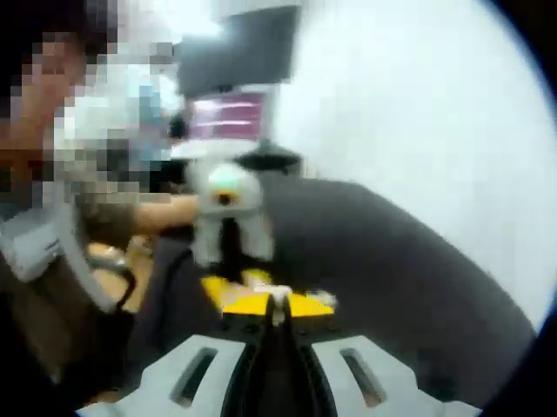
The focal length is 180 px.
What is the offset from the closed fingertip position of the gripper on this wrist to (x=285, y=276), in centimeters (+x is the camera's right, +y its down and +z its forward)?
(-0.2, 4.1, 12.4)

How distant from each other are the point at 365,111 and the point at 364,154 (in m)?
0.201

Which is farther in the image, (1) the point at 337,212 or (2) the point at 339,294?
(1) the point at 337,212

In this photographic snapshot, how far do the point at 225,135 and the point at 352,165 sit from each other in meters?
0.607

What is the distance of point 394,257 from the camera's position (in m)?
0.302

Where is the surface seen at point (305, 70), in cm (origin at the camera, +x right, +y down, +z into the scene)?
(21.3, -111.7, 116.1)

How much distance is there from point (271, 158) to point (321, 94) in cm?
63.2

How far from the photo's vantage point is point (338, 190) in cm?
66.2

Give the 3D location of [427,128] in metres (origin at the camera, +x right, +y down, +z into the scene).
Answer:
(0.460, -0.253, 0.390)

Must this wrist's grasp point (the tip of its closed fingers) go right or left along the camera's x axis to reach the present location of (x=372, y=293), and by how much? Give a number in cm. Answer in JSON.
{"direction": "right", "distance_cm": 12.3}

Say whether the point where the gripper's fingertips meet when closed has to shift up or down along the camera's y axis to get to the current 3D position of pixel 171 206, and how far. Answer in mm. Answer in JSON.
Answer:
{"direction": "up", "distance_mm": 61}

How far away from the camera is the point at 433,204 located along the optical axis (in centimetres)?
41.4

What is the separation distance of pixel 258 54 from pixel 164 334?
800 mm

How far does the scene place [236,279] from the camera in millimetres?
207

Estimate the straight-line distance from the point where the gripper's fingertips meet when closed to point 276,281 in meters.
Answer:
0.123

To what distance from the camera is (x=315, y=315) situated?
79 millimetres

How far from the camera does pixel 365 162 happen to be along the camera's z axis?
2.428ft

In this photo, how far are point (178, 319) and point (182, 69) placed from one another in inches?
39.20

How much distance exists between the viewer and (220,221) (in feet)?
0.772

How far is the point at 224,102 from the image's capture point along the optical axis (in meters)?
0.698

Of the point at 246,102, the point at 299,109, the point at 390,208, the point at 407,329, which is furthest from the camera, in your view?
the point at 299,109

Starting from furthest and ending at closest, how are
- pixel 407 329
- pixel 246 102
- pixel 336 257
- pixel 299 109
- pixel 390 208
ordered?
1. pixel 299 109
2. pixel 246 102
3. pixel 390 208
4. pixel 336 257
5. pixel 407 329

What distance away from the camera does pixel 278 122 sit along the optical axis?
195.7 centimetres

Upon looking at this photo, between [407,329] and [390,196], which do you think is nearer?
[407,329]

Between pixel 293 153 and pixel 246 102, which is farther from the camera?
pixel 293 153

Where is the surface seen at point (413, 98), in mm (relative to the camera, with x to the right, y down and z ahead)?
(451, -373, 408)

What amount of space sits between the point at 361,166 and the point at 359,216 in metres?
0.406
